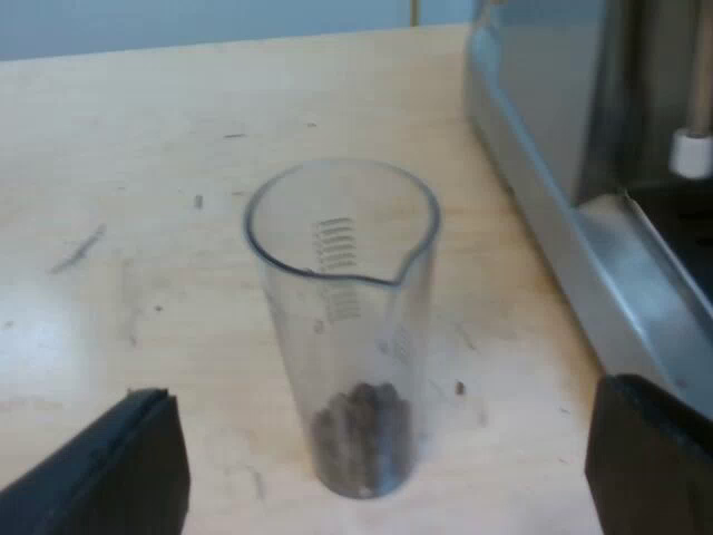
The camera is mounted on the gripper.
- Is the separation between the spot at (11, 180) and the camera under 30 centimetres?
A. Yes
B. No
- B
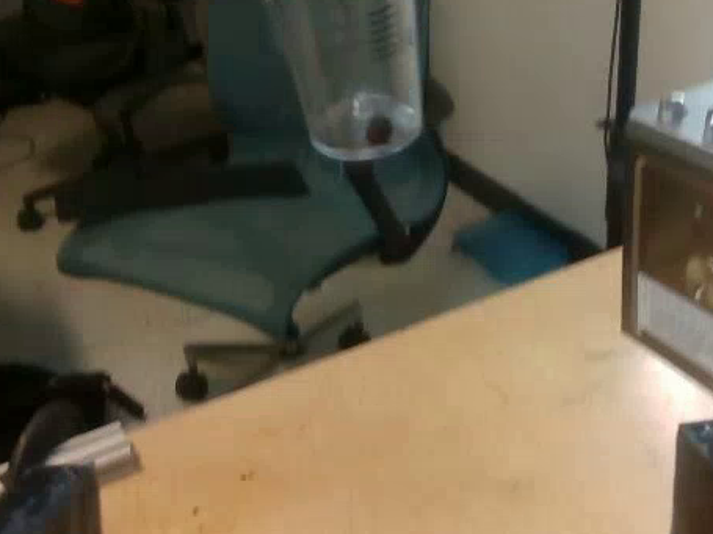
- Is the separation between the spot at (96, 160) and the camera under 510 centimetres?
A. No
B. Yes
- B
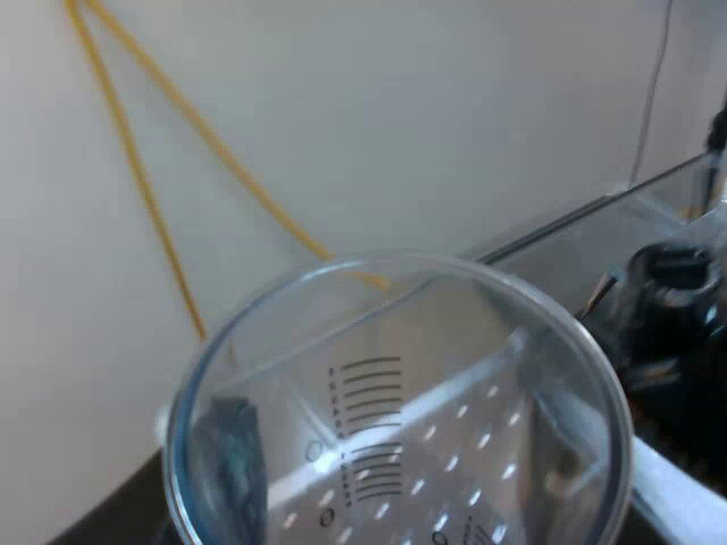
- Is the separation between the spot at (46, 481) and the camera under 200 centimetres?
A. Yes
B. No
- A
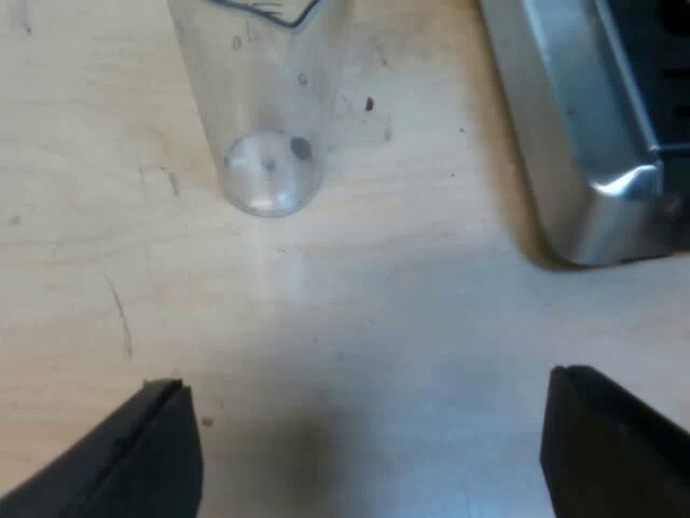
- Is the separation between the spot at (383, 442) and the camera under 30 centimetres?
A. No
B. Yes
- B
